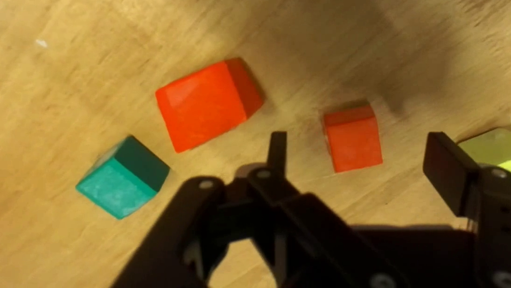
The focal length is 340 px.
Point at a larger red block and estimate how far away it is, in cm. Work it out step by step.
Location: (205, 108)
Endpoints: (165, 123), (256, 80)
Size in pixels = sqrt((256 - 165)^2 + (123 - 80)^2) = 101 px
Physical size: about 5.2 cm
Depth = focal length * physical size / size in pixels = 340 * 5.2 / 101 = 17.5 cm
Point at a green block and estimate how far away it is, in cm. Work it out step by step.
Location: (123, 177)
Endpoints: (101, 159), (148, 201)
Size in pixels = sqrt((148 - 101)^2 + (201 - 159)^2) = 63 px
Physical size: about 3.4 cm
Depth = focal length * physical size / size in pixels = 340 * 3.4 / 63 = 18.3 cm
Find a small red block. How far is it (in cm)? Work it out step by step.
Location: (356, 145)
Endpoints: (346, 107), (360, 168)
Size in pixels = sqrt((360 - 346)^2 + (168 - 107)^2) = 63 px
Physical size: about 3.5 cm
Depth = focal length * physical size / size in pixels = 340 * 3.5 / 63 = 18.9 cm
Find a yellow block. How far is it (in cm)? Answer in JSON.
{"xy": [506, 150], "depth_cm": 18.9}
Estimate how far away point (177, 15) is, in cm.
17.1
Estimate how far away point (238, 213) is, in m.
0.113
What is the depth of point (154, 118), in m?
0.199
